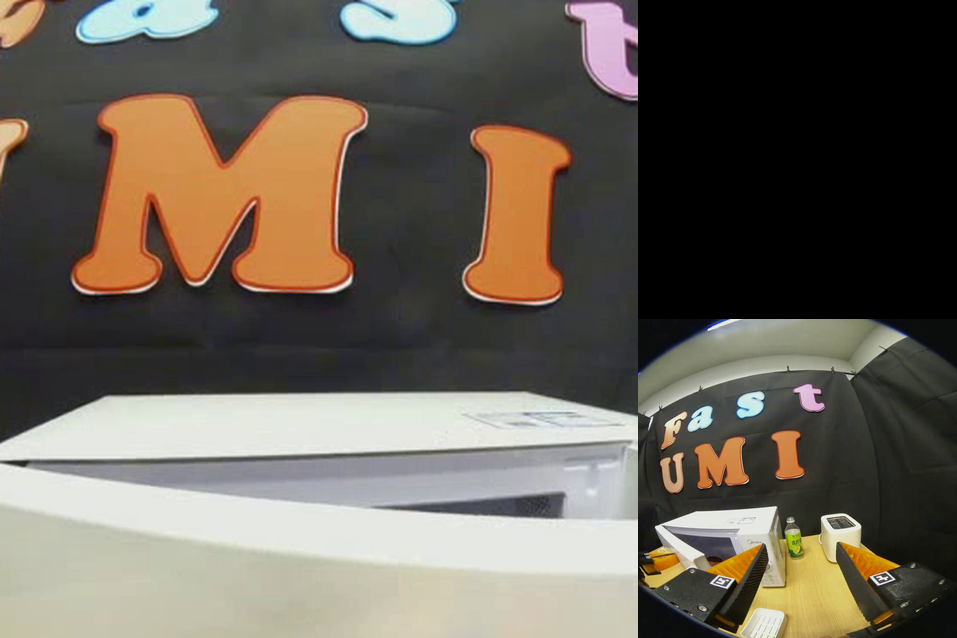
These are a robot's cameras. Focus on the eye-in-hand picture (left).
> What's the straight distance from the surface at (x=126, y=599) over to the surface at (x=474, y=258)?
Roughly 69.8 centimeters.
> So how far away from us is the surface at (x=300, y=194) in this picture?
72.3 centimeters, roughly.
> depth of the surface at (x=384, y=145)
Estimated at 74.4 centimeters.
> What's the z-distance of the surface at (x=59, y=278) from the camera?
Close to 67.9 centimeters.
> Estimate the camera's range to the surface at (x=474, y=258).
Estimated at 74.7 centimeters.
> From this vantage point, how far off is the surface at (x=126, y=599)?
It's roughly 13.2 centimeters from the lens.
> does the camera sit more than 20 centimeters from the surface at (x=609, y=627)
No.
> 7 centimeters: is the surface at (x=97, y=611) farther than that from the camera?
Yes.
